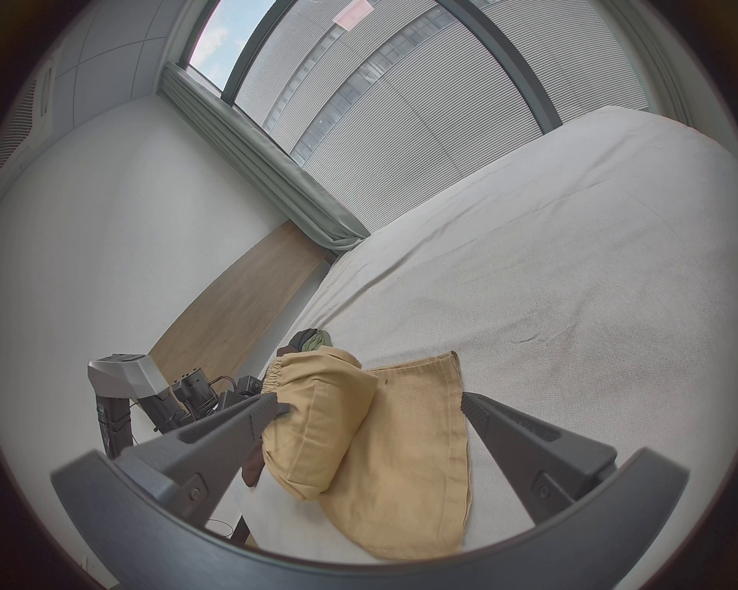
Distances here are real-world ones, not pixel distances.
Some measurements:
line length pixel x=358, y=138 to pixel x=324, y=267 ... 89.6 centimetres
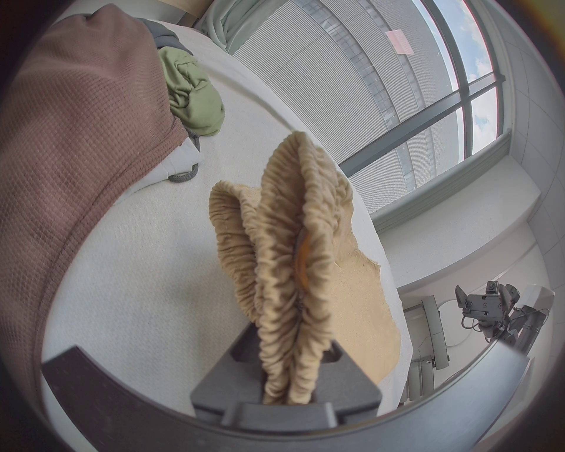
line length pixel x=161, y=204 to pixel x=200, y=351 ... 9.0 centimetres
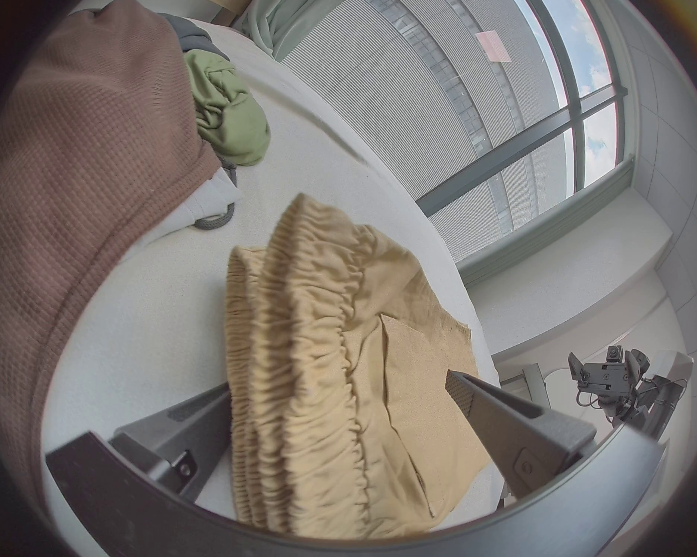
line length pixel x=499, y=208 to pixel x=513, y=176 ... 29.4 centimetres
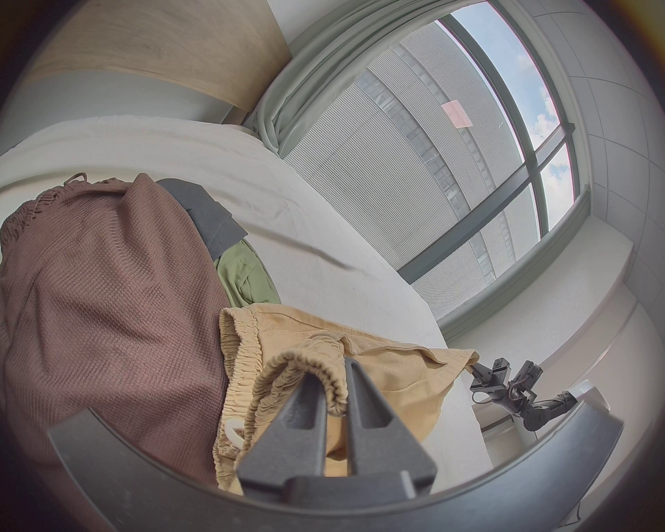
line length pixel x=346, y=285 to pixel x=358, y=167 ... 89.6 centimetres
